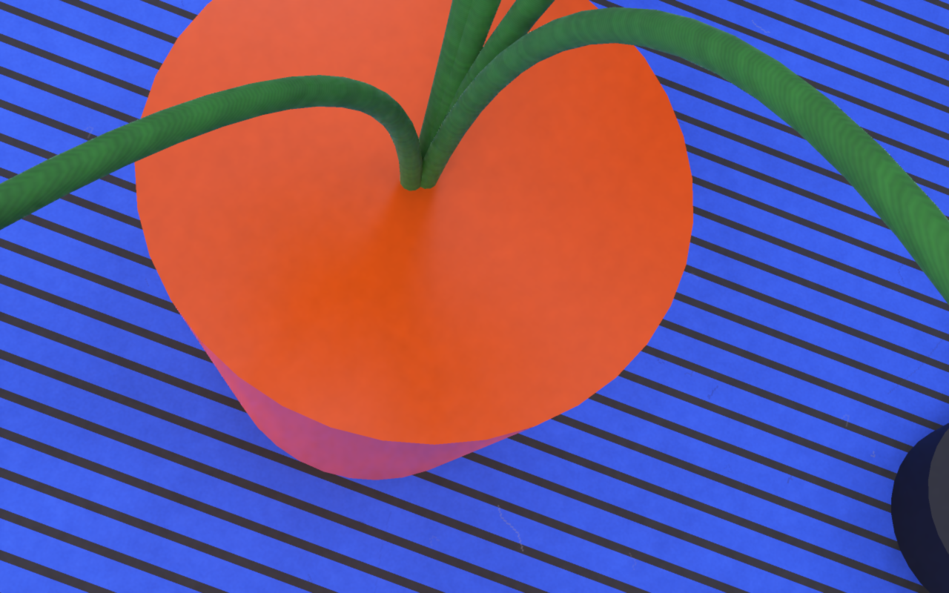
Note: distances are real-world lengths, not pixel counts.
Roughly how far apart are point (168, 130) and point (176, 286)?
0.08 meters

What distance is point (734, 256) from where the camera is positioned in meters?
0.35

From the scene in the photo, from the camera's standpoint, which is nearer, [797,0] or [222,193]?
[222,193]

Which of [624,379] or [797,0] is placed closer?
[624,379]

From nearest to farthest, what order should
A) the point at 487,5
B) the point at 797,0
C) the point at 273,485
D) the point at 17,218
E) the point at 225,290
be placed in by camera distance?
the point at 17,218, the point at 487,5, the point at 225,290, the point at 273,485, the point at 797,0

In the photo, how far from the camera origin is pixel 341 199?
0.789ft

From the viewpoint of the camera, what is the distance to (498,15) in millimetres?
259

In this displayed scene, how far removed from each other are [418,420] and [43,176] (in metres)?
0.10

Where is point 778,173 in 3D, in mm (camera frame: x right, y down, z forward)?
(79, -32, 361)

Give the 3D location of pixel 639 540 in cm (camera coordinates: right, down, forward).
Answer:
(3.8, 5.6, 32.0)

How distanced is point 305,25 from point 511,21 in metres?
0.07

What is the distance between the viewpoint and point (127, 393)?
1.025 ft

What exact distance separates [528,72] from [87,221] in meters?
0.12

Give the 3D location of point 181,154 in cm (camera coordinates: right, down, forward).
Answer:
(-5.0, -2.4, 23.8)

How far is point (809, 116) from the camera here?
12.0 cm

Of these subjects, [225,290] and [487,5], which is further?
[225,290]

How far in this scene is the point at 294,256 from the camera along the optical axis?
23.5cm

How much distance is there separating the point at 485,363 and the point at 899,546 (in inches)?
5.74

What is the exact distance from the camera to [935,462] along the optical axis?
1.046 feet

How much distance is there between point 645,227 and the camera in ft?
0.82

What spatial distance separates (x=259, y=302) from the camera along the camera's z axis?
0.23 meters

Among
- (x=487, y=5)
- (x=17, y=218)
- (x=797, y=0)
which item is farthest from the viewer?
(x=797, y=0)

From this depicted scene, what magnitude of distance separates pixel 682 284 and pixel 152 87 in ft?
0.50
